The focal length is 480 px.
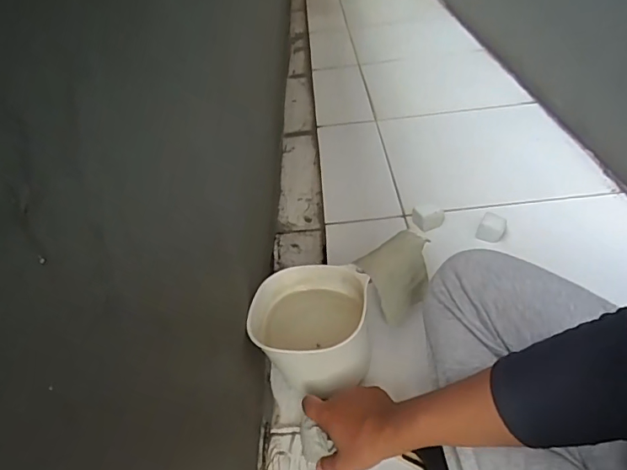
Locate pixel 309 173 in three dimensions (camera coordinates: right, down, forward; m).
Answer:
(-0.008, -0.134, 1.031)

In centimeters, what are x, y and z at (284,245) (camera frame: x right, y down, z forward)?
(-5.3, 1.9, 86.5)

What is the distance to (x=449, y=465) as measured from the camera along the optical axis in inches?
17.79

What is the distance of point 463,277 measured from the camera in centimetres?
49.5

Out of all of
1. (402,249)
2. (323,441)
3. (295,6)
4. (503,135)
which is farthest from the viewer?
(295,6)

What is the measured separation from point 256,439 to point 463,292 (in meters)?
0.30

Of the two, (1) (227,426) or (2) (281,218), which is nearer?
(1) (227,426)

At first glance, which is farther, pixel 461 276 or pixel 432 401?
pixel 461 276

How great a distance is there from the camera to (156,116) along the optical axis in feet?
3.32

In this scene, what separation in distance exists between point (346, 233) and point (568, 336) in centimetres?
56.0

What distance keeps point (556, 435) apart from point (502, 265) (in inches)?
7.49

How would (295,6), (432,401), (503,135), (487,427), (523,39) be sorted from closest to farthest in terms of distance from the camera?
1. (487,427)
2. (432,401)
3. (523,39)
4. (503,135)
5. (295,6)

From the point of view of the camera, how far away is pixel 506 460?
0.40 m

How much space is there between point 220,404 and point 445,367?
261 millimetres

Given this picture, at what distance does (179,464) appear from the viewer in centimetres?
50.6

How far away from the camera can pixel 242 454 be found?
550 millimetres

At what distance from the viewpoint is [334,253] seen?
0.91 m

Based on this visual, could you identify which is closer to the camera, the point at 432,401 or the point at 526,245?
the point at 432,401

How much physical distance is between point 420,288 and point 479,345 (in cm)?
20.4

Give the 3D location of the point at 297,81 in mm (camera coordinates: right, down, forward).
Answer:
(-49, -461, 1426)

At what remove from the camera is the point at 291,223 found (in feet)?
2.97

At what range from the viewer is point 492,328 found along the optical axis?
448 mm

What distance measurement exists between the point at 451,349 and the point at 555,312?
0.10 m
